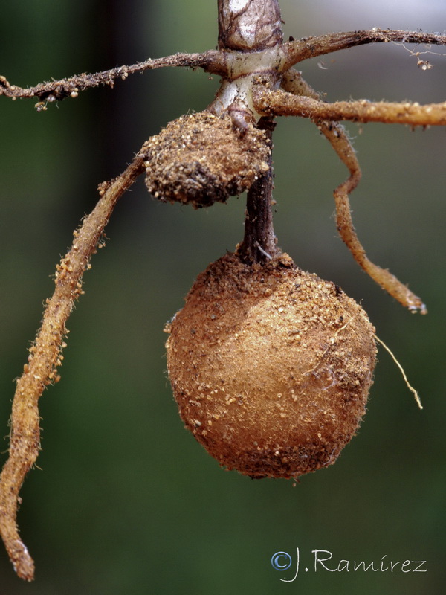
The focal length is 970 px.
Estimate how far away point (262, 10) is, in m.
0.100
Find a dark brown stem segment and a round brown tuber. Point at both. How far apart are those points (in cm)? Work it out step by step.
Dark brown stem segment: at (260, 215), depth ≈ 10.7 cm
Round brown tuber: at (269, 366), depth ≈ 9.9 cm
Difference across the image ≈ 1.6 cm
Depth difference = 10.7 - 9.9 = 0.8 cm
Total distance = sqrt(difference across the image^2 + depth difference^2) = sqrt(1.6^2 + 0.8^2) = 1.8 cm
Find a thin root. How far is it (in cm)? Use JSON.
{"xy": [343, 200], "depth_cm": 10.6}
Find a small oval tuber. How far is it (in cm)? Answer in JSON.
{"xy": [204, 159], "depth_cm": 9.3}
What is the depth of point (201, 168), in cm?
9.3
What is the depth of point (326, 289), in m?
0.105
